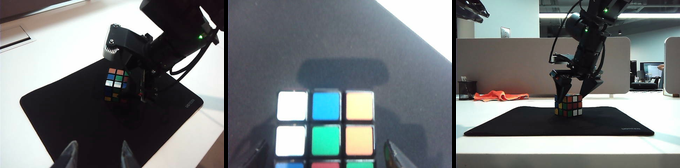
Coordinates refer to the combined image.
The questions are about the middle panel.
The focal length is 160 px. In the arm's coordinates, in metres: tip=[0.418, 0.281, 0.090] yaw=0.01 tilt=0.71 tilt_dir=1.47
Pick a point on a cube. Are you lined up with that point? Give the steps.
Cube: at (326, 126)
Going straight down, the gripper lands at: (327, 145)
Error right in the picture ≈ -0.001 m
Error up in the picture ≈ 0.012 m
Picture right, in the arm's axes = (cos(yaw), sin(yaw)) = (cos(0.01), sin(0.01)) = (1.000, 0.010)
Picture up, in the arm's axes = (-sin(yaw), cos(yaw)) = (-0.010, 1.000)
Move = error right × picture right + error up × picture up = -0.001 × (1.000, 0.010) + 0.012 × (-0.010, 1.000) = (-0.001, 0.012) m
New position = tip + move = (0.418, 0.281) + (-0.001, 0.012) = (0.417, 0.293) m
Distance to move = √((-0.001)² + 0.012²) = 0.012 m
Lined up (within 0.02 m)? 0.012 < 0.02, so yes
